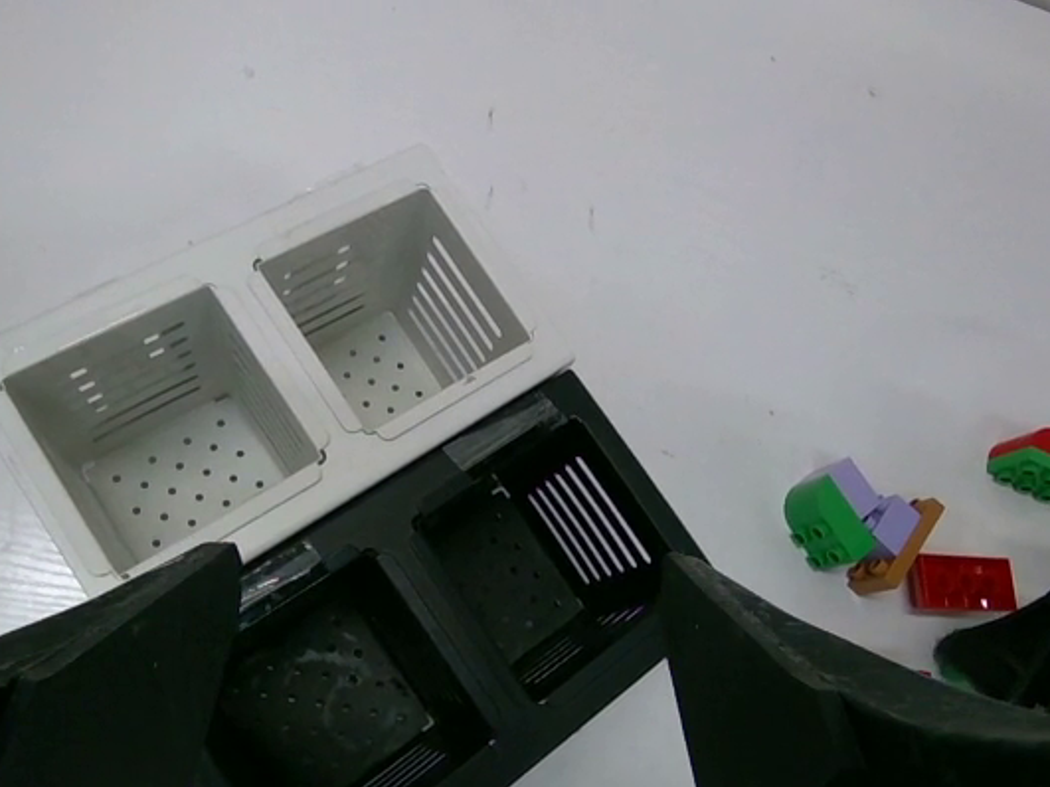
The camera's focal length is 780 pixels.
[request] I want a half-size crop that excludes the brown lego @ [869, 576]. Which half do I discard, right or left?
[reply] right
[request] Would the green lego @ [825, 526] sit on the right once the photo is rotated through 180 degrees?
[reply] no
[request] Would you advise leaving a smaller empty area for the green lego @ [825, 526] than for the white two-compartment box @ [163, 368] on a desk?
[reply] yes
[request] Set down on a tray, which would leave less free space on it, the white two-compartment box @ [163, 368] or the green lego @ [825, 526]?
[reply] the white two-compartment box
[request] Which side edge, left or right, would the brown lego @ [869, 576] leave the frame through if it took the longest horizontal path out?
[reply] left
